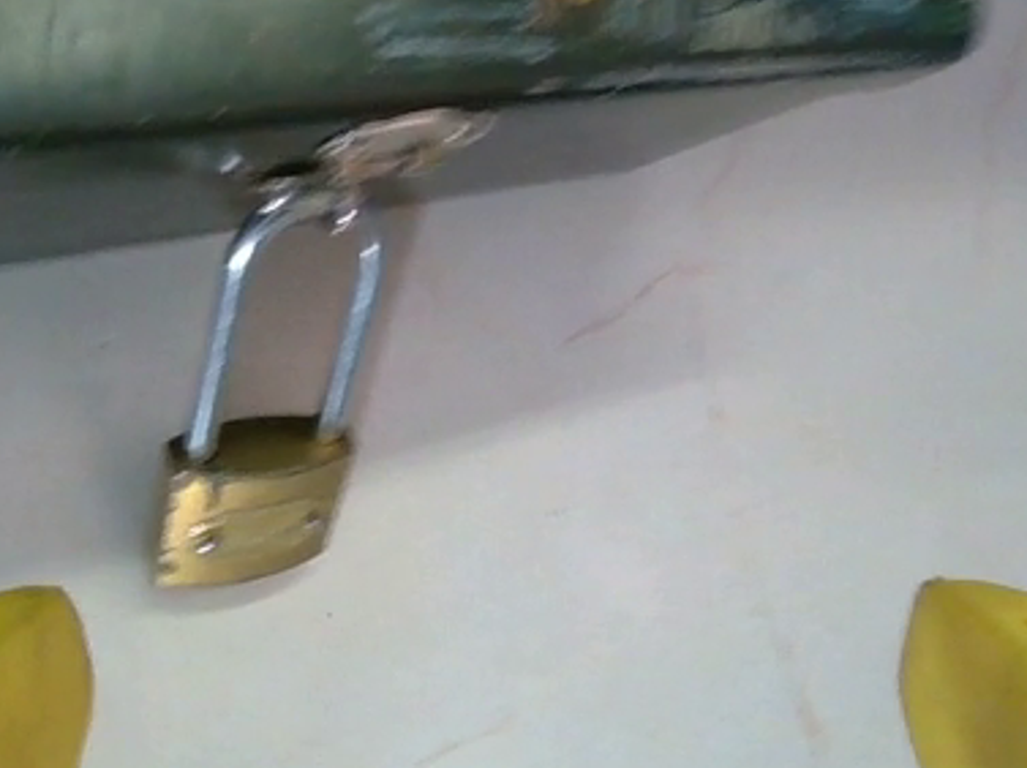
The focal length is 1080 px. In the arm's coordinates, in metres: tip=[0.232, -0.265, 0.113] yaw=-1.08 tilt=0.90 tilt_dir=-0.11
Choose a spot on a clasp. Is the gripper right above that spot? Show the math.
Clasp: pixel (380, 148)
Going straight down, the gripper lands at: (136, 589)
Error right in the picture ~ 0.002 m
Error up in the picture ~ 0.053 m
Picture right, in the arm's axes = (cos(yaw), sin(yaw)) = (cos(-1.08), sin(-1.08)) = (0.471, -0.882)
Picture up, in the arm's axes = (-sin(yaw), cos(yaw)) = (0.882, 0.471)
Move = error right * picture right + error up * picture up = 0.002 * (0.471, -0.882) + 0.053 * (0.882, 0.471) = (0.048, 0.023) m
New position = tip + move = (0.232, -0.265) + (0.048, 0.023) = (0.280, -0.242) m
Length of the move = sqrt(0.048**2 + 0.023**2) = 0.053 m
Lined up (within 0.02 m)? 0.053 >= 0.02, so no
